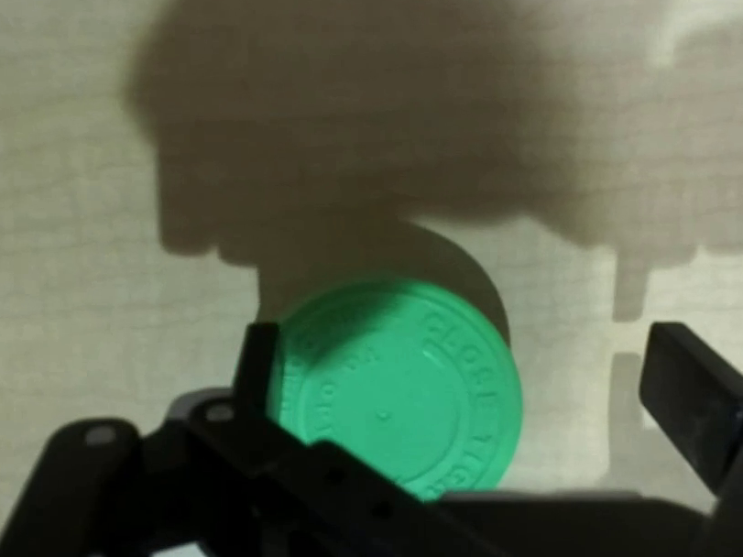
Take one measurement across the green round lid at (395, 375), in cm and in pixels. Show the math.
Actual span ≈ 6.6 cm
Opposite edges: (283, 320), (518, 435)
Apparent span = √((518 − 283)² + (435 − 320)²) = 262 px
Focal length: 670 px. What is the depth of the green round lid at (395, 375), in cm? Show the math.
Distance = focal length × actual span ÷ apparent span = 670 × 6.6 ÷ 262 = 16.9 cm
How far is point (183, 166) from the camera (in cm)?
17.7
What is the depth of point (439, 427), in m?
0.17
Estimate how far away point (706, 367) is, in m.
0.13
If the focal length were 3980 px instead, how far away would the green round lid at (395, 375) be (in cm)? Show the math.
Distance = focal length × actual span ÷ apparent span = 3980 × 6.6 ÷ 262 = 100.3 cm
